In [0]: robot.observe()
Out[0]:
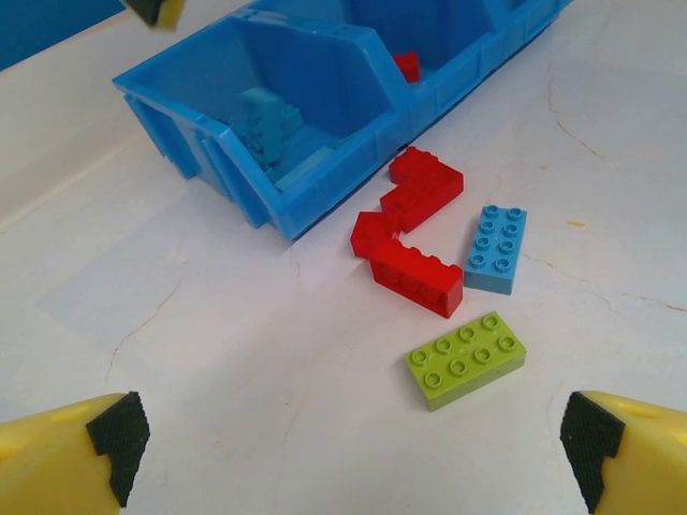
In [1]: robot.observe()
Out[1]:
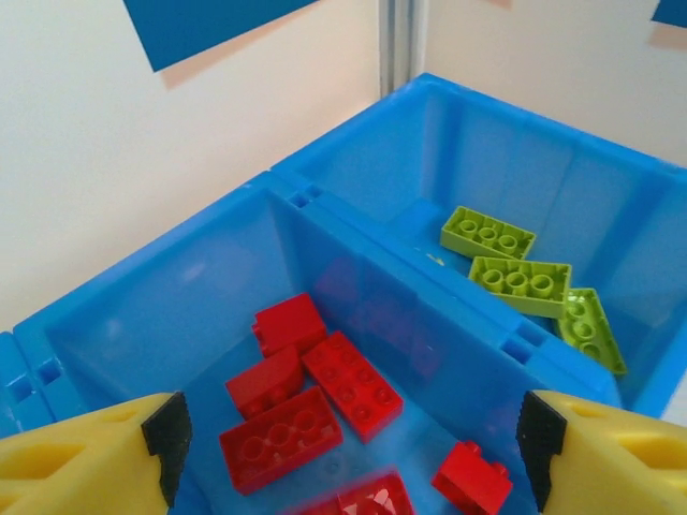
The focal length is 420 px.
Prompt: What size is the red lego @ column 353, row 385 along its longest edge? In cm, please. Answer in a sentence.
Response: The estimate for the length of the red lego @ column 353, row 385 is 6 centimeters.

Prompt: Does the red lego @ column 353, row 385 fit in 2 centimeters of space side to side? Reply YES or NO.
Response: NO

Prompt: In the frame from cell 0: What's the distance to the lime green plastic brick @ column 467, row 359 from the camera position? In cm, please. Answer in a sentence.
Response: In camera coordinates, the lime green plastic brick @ column 467, row 359 has a depth of 24 centimeters.

